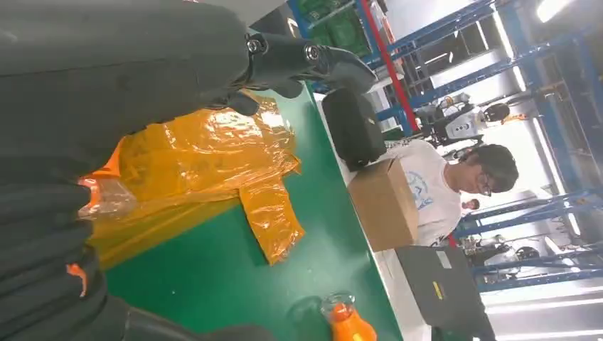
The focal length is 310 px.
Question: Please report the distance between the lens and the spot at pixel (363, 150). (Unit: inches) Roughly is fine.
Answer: 35 inches

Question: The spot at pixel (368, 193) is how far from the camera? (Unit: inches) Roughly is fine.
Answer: 33 inches

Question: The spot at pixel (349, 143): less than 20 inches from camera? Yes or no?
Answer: No

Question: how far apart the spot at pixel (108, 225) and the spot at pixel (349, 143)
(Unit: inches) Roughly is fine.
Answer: 27 inches

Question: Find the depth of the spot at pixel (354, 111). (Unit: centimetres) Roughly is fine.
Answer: 88 centimetres

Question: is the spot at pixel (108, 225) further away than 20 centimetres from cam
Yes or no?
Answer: Yes

